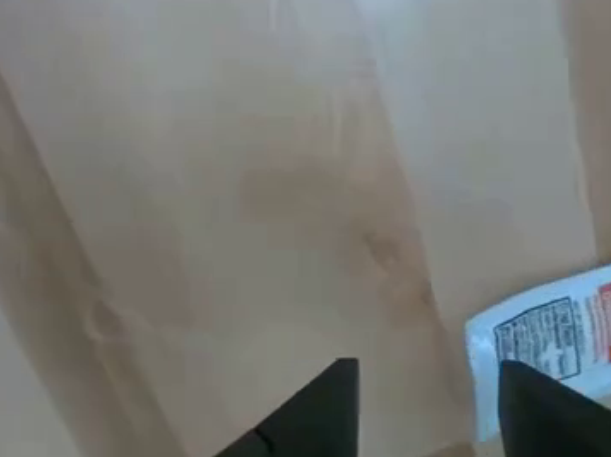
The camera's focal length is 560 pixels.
<question>For this frame, decide whether the end effector is aligned with the white packet at (603, 327) to within 40 mm.
[A] Yes
[B] No</question>
<answer>B</answer>
<question>what's the forward distance to the white packet at (603, 327) from the fingertips along the gripper's axis
[A] 185 mm
[B] 87 mm
[C] 20 mm
[D] 41 mm</question>
<answer>D</answer>
